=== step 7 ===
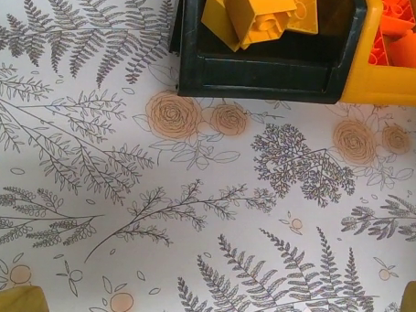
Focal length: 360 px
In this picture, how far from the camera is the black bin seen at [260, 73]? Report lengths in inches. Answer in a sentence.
The distance between the camera and the black bin seen at [260, 73] comes out to 9.5 in.
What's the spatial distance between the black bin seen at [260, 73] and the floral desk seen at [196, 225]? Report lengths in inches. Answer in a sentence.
The black bin seen at [260, 73] and the floral desk seen at [196, 225] sit about 4.3 in from each other.
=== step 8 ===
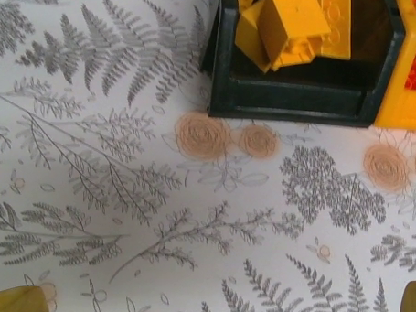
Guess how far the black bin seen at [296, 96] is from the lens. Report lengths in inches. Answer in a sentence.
The picture puts the black bin seen at [296, 96] at a depth of 9.3 in.
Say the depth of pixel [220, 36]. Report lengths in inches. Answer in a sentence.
The camera is separated from pixel [220, 36] by 8.2 in.
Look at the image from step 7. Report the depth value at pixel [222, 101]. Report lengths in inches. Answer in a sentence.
The estimated depth of pixel [222, 101] from the camera is 10.7 in.
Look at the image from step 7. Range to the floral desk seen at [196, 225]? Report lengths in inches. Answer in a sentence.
The depth of the floral desk seen at [196, 225] is 9.1 in.
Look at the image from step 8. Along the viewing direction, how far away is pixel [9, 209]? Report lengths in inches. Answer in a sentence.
The estimated depth of pixel [9, 209] from the camera is 8.3 in.
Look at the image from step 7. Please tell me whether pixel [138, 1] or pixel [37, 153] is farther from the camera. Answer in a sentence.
As for pixel [138, 1] and pixel [37, 153], the farther away is pixel [138, 1].
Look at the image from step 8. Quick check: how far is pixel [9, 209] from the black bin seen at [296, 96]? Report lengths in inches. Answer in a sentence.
The distance of pixel [9, 209] from the black bin seen at [296, 96] is about 7.5 in.
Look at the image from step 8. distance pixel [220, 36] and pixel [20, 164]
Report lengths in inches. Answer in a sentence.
The direct distance between pixel [220, 36] and pixel [20, 164] works out to 5.7 in.
